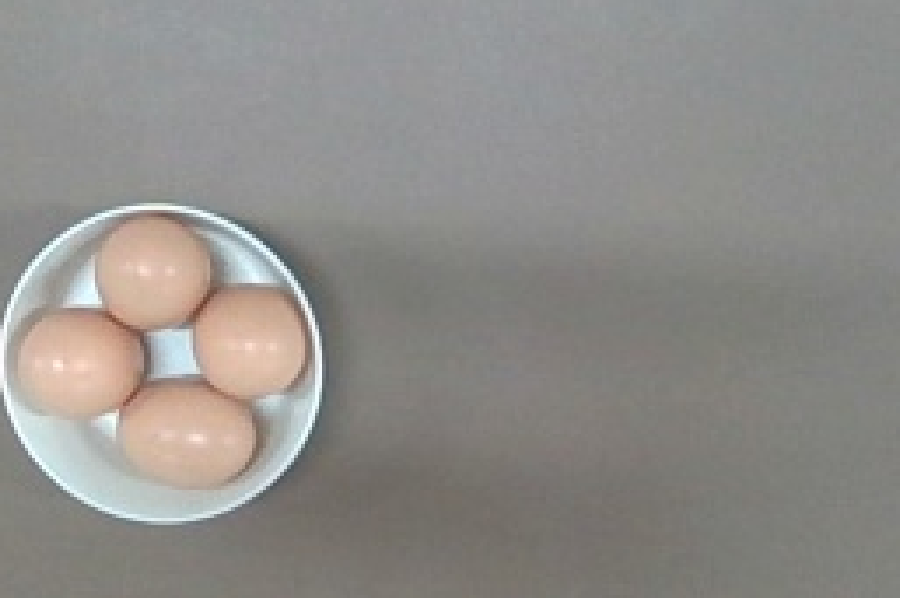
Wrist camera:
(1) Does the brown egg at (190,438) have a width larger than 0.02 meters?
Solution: yes
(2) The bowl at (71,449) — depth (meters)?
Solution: around 0.514 meters
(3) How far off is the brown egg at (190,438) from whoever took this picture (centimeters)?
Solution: around 49.5 centimeters
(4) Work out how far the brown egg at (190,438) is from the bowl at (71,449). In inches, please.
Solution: around 2.0 inches
